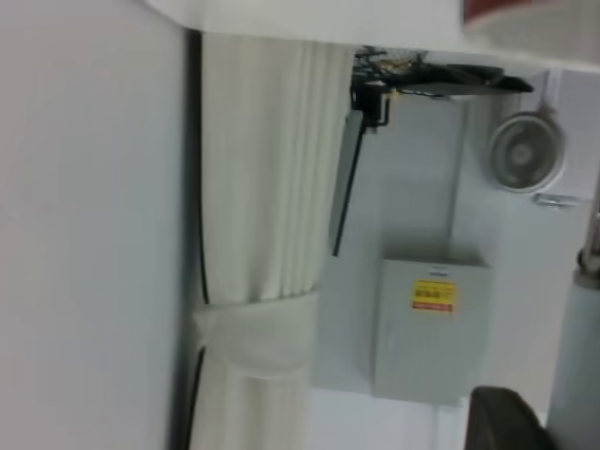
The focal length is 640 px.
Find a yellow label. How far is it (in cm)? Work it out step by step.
Location: (432, 296)
Opposite edges: (412, 293), (455, 298)
Size in pixels = sqrt((455 - 412)^2 + (298 - 293)^2) = 43 px
Physical size ≈ 18.9 cm
Distance from the camera = focal length * physical size / size in pixels = 640 * 18.9 / 43 = 281.3 cm
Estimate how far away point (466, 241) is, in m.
2.870
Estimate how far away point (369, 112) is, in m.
2.043
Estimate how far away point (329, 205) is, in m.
0.771
